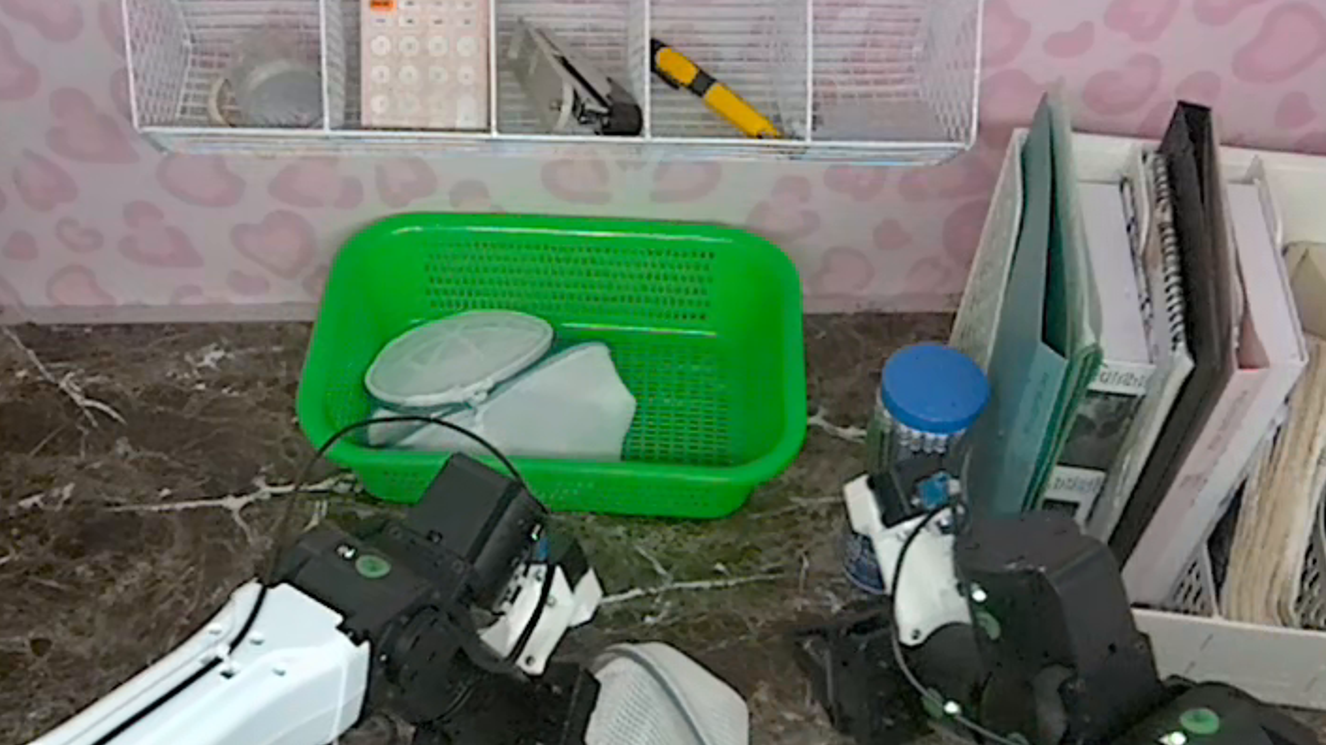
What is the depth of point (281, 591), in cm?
60.4
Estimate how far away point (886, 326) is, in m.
1.226
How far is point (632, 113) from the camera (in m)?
0.936
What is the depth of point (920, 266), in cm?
124.7
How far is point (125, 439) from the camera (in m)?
1.152
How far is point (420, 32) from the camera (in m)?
0.961
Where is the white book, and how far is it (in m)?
(1261, 271), 0.890 m
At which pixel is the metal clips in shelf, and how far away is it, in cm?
(565, 95), 90.9 cm
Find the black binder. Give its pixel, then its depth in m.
(1195, 185), 0.865 m
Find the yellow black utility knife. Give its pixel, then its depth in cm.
(672, 64), 100.8 cm
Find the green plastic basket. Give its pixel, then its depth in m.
(627, 360), 1.197 m
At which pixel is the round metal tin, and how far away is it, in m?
(279, 91), 0.946 m
